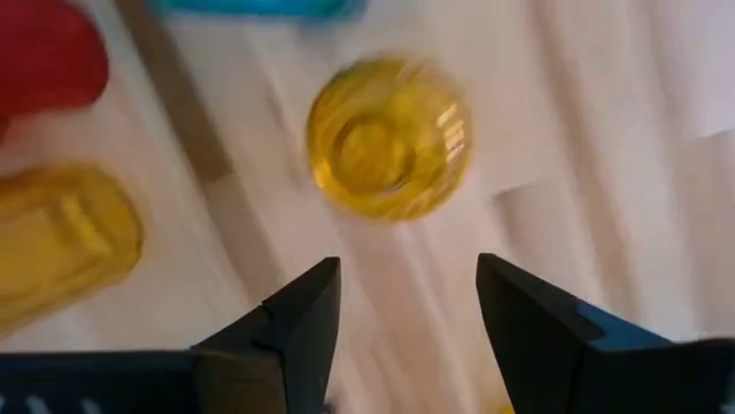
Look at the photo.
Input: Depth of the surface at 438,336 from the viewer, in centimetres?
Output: That's 24 centimetres.
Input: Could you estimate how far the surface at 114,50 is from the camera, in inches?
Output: Approximately 7 inches.
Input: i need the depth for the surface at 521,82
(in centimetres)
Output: That's 19 centimetres.
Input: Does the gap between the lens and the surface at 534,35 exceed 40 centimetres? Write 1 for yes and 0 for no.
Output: 0
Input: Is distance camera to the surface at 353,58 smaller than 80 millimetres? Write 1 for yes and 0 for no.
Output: 0
